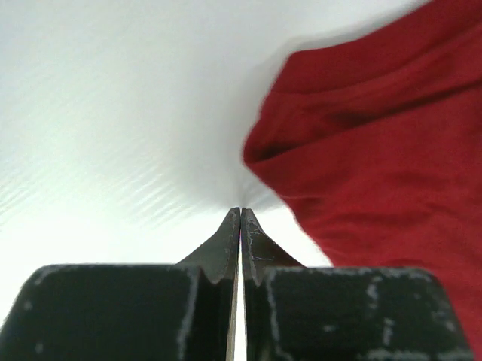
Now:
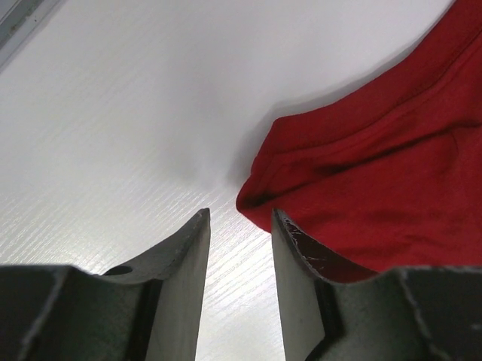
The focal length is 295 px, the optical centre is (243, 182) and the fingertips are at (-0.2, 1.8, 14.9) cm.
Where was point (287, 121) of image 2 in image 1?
[304, 56]
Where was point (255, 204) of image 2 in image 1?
[260, 155]
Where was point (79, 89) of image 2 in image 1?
out of view
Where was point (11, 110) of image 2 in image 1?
out of view
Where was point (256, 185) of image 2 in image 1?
[263, 132]
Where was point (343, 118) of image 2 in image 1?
[367, 58]
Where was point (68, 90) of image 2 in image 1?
out of view
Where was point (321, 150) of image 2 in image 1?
[340, 95]
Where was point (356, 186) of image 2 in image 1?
[376, 140]
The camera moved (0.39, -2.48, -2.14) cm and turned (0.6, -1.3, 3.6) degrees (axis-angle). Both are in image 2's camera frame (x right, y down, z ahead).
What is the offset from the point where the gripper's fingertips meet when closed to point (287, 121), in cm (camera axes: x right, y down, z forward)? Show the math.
In image 1: (304, 56)
Lens distortion: small
Without the rotation = (304, 56) rotated by (-0.6, 1.3, -3.6) degrees = (303, 55)
Disparity in y = 55 − 121 = -66 px
Pixels from centre = 55 − 182 = -127 px
Depth = (focal length × move down − pixels from centre × move ahead) / disparity = (295 × (-2.48) − (-127) × (-2.14)) / (-66) = (-731.6 − 271.78) / (-66) = -1003.38 / (-66) = 15.2 cm
Right of the camera = (x − centre x) × depth / focal length = (287 − 243) × 15.2 / 295 = 2.3 cm
Down from the camera = (y − centre y) × depth / focal length = (121 − 182) × 15.2 / 295 = -3.1 cm
Offset = (right, down, depth) − fingertips = (2.3, -3.1, 15.2) − (-0.2, 1.8, 14.9) = (2.5, -4.9, 0.3) cm
Is that point where the fingertips would close? no
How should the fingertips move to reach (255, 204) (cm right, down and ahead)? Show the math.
In image 1: (260, 155)
Lens distortion: small
Without the rotation = (260, 155) rotated by (-0.6, 1.3, -3.6) degrees = (265, 157)
Disparity in y = 157 − 204 = -47 px
Pixels from centre = 157 − 182 = -25 px
Depth = (focal length × move down − pixels from centre × move ahead) / disparity = (295 × (-2.48) − (-25) × (-2.14)) / (-47) = (-731.6 − 53.5) / (-47) = -785.1 / (-47) = 16.7 cm
Right of the camera = (x − centre x) × depth / focal length = (255 − 243) × 16.7 / 295 = 0.7 cm
Down from the camera = (y − centre y) × depth / focal length = (204 − 182) × 16.7 / 295 = 1.2 cm
Offset = (right, down, depth) − fingertips = (0.7, 1.2, 16.7) − (-0.2, 1.8, 14.9) = (0.9, -0.6, 1.8) cm
Is that point where the fingertips would close? no
